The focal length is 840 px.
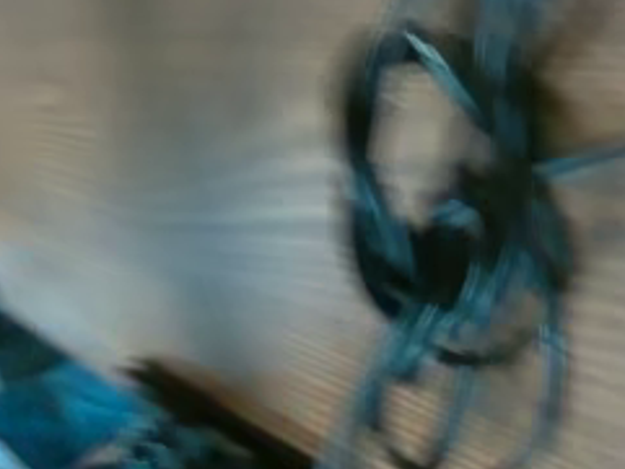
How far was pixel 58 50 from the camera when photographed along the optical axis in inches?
19.04

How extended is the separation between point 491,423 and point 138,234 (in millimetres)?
272

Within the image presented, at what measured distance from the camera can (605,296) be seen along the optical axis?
0.246m

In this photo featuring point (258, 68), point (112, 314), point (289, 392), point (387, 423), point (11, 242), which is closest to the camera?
point (258, 68)

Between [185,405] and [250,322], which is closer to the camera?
[250,322]

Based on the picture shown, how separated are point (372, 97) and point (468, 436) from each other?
0.530ft

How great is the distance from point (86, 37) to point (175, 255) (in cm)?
12.8

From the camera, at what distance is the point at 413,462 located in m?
0.366

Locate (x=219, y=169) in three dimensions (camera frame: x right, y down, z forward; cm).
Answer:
(-4.4, -3.0, 39.4)

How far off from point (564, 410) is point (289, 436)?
0.215m

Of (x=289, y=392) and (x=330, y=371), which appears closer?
(x=330, y=371)

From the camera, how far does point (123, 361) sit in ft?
2.146

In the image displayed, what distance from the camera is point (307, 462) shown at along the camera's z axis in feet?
1.484

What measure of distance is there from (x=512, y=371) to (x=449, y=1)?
12.6 centimetres

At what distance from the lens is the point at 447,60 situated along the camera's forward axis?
22.0 centimetres

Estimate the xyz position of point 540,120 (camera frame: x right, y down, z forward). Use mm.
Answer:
(62, -31, 235)

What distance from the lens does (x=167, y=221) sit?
18.32 inches

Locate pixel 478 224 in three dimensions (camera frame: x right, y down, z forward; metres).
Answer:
(0.041, -0.002, 0.212)

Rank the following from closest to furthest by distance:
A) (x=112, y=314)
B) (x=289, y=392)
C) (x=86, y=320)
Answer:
(x=289, y=392) < (x=112, y=314) < (x=86, y=320)

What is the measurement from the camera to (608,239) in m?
0.237

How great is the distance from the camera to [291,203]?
1.171ft

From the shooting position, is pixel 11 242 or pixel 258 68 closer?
pixel 258 68

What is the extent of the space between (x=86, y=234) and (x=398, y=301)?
15.97 inches
